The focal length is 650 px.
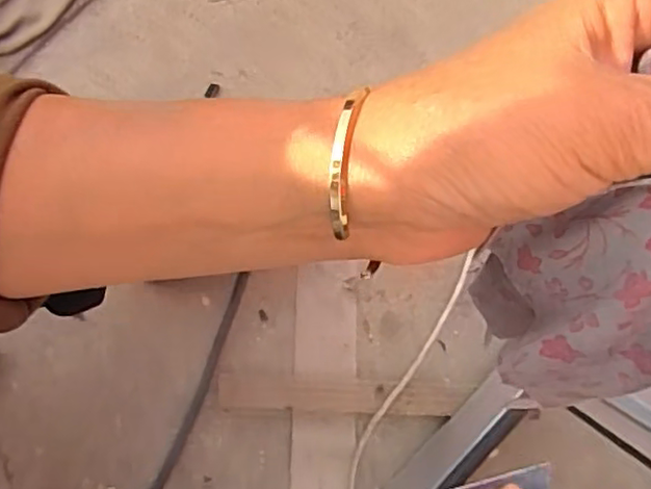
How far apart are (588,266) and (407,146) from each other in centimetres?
6.5

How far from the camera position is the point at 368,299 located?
0.79 metres

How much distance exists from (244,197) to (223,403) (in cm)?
61.3

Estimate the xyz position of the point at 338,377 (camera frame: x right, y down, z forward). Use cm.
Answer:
(1.3, 14.7, 77.9)

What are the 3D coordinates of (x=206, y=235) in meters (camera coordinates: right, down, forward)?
(-0.039, -0.004, 0.210)

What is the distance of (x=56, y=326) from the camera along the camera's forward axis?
0.79 meters

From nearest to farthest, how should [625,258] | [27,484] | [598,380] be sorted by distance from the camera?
[625,258] < [598,380] < [27,484]

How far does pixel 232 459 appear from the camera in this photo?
30.53 inches

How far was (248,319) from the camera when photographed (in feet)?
2.56

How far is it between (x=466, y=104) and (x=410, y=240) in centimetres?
4.7

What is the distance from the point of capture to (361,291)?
78.7cm

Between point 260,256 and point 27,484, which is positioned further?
point 27,484

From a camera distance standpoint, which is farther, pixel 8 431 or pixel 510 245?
pixel 8 431

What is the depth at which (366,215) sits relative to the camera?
0.598 feet

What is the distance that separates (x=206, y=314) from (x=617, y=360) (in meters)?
0.63

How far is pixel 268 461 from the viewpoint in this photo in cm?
77.3

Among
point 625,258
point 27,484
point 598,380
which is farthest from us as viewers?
point 27,484

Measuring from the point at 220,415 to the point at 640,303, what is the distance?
25.73 inches

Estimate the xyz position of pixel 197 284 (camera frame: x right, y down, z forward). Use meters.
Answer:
(-0.155, 0.044, 0.782)

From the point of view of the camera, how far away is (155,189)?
0.655 feet

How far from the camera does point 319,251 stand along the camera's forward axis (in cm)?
20.8

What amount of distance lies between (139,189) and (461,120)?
0.10 m
